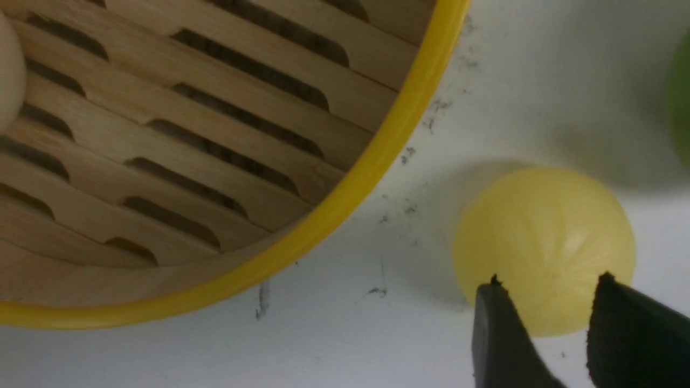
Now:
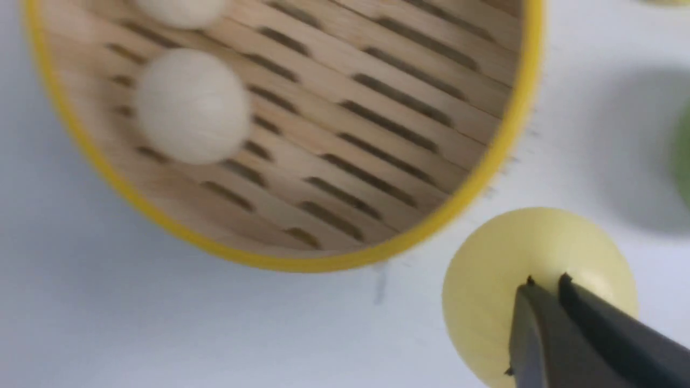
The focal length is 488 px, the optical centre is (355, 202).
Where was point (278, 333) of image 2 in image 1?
[143, 367]
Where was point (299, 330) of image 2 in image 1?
[171, 361]
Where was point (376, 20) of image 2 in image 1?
out of view
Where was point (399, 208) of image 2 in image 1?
[274, 196]
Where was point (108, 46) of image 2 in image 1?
out of view
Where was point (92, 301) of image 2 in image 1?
out of view
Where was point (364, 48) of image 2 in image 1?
out of view
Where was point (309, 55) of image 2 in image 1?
out of view
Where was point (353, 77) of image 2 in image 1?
out of view
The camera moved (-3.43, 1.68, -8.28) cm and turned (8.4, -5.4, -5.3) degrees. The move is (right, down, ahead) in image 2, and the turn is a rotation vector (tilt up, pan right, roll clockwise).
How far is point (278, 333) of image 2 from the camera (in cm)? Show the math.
In image 1: (143, 367)
Lens distortion: small
Without the rotation = (143, 367) rotated by (-8.4, 5.4, 5.3) degrees = (167, 424)
Parallax in x = 167 - 278 = -111 px
Pixels from centre = 167 - 355 = -188 px
Depth = (focal length * move right - pixels from centre * move ahead) / parallax = (488 * (-3.43) - (-188) * (-8.28)) / (-111) = (-1673.84 - 1556.64) / (-111) = -3230.48 / (-111) = 29.1 cm
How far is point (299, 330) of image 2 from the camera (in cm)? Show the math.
In image 1: (171, 361)
Lens distortion: small
Without the rotation = (171, 361) rotated by (-8.4, 5.4, 5.3) degrees = (196, 421)
Parallax in x = 196 - 299 = -103 px
Pixels from centre = 196 - 355 = -159 px
Depth = (focal length * move right - pixels from centre * move ahead) / parallax = (488 * (-3.43) - (-159) * (-8.28)) / (-103) = (-1673.84 - 1316.52) / (-103) = -2990.36 / (-103) = 29.0 cm
